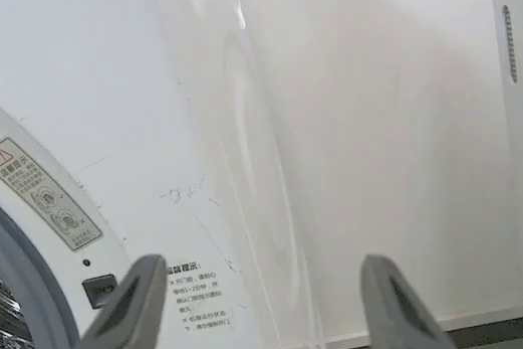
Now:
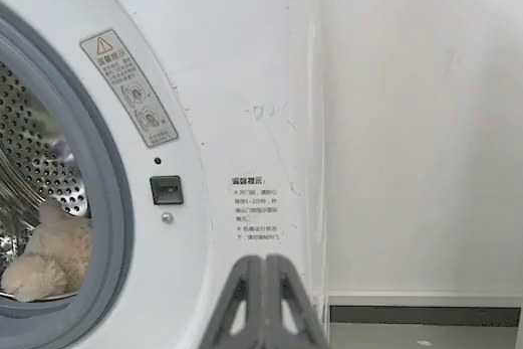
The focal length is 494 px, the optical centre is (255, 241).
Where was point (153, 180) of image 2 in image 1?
[86, 283]
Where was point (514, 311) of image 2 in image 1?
[520, 321]
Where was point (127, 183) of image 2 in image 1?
[61, 291]
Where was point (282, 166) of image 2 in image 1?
[214, 246]
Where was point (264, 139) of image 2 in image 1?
[189, 221]
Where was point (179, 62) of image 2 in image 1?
[80, 159]
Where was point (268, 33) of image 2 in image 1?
[166, 112]
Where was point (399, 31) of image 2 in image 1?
[338, 68]
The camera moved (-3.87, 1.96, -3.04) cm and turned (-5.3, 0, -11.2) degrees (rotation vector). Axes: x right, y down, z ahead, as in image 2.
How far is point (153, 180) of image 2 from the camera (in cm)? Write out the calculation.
Match in image 1: (86, 283)
Lens distortion: small
With the camera's turn undone = (86, 283) rotated by (5.3, 0, 11.2) degrees = (86, 204)
Parallax in x = 86 − 153 = -67 px
Pixels from centre = 86 − 255 = -169 px
Depth = (focal length × move right − pixels from centre × move ahead) / parallax = (494 × (-3.87) − (-169) × (-3.04)) / (-67) = (-1911.78 − 513.76) / (-67) = -2425.54 / (-67) = 36.2 cm
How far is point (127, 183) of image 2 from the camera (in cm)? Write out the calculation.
Match in image 1: (61, 291)
Lens distortion: small
With the camera's turn undone = (61, 291) rotated by (5.3, 0, 11.2) degrees = (60, 207)
Parallax in x = 60 − 127 = -67 px
Pixels from centre = 60 − 255 = -195 px
Depth = (focal length × move right − pixels from centre × move ahead) / parallax = (494 × (-3.87) − (-195) × (-3.04)) / (-67) = (-1911.78 − 592.8) / (-67) = -2504.58 / (-67) = 37.4 cm
